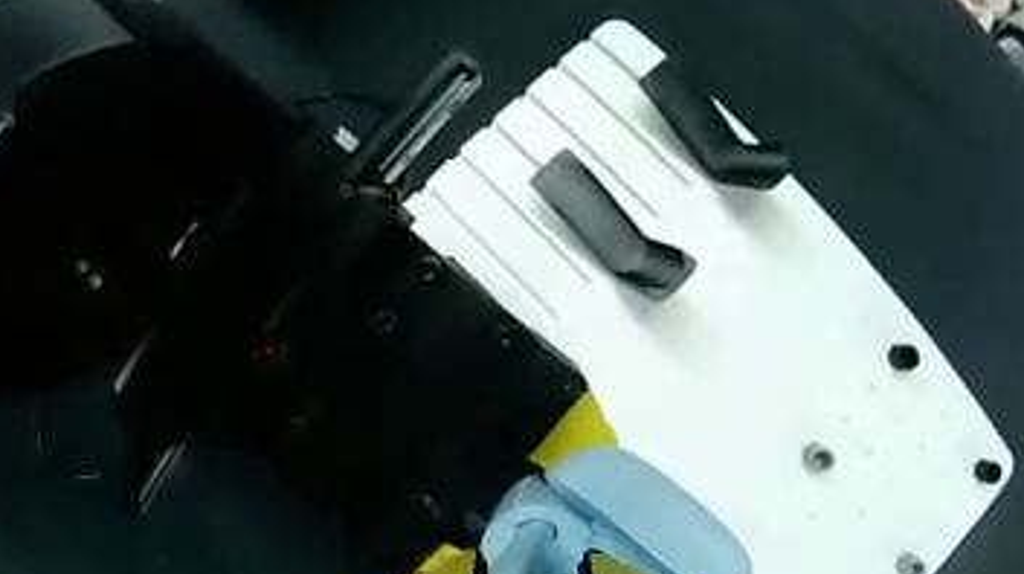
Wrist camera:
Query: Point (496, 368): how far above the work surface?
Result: 5.3 inches
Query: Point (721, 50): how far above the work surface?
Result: 0.0 inches
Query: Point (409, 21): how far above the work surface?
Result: 0.0 inches
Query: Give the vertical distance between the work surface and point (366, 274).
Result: 5.4 inches
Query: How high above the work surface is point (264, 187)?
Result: 5.7 inches
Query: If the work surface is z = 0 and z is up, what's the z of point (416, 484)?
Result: 5.2 inches
